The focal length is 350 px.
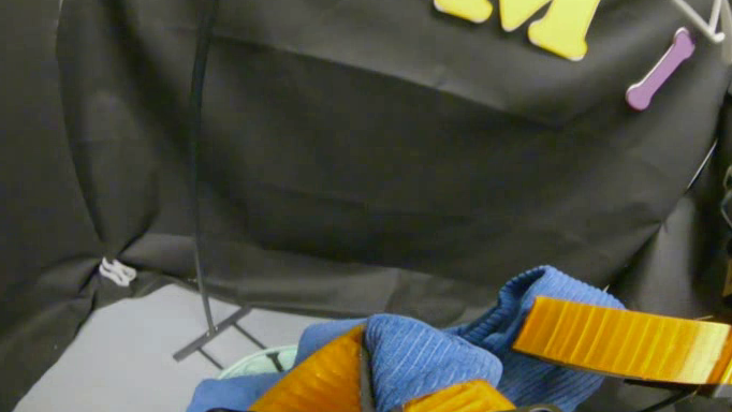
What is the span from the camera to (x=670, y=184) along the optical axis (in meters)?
0.650

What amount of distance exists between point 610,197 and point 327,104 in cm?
75.1

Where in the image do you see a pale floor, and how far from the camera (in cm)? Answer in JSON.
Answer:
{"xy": [128, 367], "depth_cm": 73.0}

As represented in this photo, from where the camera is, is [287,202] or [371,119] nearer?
[371,119]

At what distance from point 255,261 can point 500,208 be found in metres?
0.707

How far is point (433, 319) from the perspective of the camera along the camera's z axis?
1076 millimetres

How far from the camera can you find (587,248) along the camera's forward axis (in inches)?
33.51

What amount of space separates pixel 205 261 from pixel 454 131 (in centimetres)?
82.1

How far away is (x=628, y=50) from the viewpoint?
19.04 inches

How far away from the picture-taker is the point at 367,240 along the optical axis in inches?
36.53

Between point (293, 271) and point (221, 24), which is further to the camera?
point (293, 271)

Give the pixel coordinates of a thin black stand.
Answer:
[196,142]

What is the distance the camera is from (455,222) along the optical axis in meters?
0.870

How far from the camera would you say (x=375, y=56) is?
56.4cm

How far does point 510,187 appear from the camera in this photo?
77.1 cm

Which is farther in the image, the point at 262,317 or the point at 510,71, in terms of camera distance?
the point at 262,317

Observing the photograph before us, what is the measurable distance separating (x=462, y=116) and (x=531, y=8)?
0.940 ft

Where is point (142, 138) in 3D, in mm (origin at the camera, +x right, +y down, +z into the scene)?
(-559, -175, 707)

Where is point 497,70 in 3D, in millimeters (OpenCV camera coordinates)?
(251, -292, 574)
